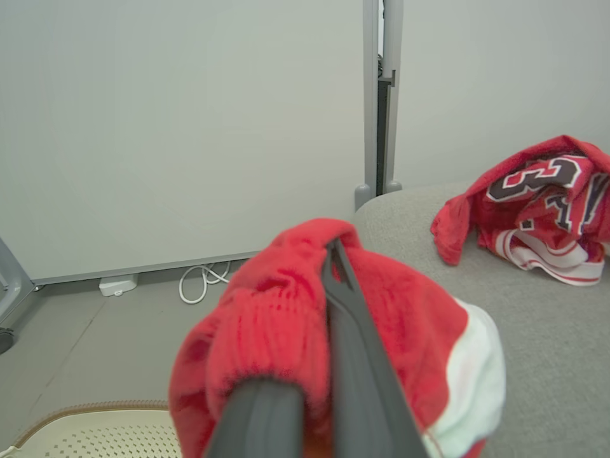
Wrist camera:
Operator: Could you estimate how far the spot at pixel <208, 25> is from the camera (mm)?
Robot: Approx. 576 mm
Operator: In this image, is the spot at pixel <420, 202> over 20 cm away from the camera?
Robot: Yes
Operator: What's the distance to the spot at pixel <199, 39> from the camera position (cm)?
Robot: Approx. 58.9 cm
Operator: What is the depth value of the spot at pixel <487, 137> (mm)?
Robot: Approx. 722 mm
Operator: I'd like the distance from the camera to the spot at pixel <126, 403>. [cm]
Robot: Approx. 44.2 cm
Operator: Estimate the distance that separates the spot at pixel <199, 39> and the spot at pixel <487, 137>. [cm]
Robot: Approx. 67.0 cm
